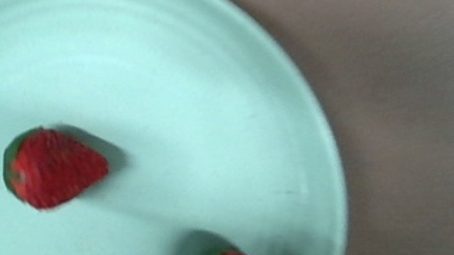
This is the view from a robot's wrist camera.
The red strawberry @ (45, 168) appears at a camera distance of 20.1 cm.
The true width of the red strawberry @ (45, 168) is 3.2 cm.
